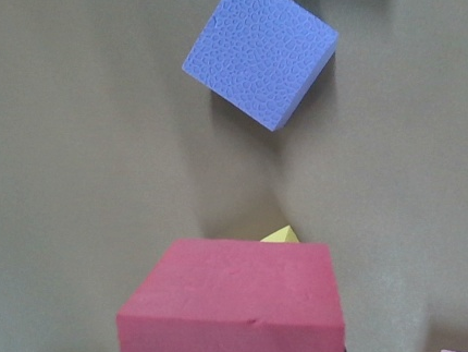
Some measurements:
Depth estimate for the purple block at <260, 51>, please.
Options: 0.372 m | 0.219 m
0.219 m
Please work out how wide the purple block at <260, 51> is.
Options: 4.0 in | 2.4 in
2.4 in
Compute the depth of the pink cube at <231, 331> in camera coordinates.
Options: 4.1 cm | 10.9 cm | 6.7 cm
10.9 cm
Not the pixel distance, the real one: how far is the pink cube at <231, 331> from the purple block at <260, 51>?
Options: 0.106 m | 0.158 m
0.158 m
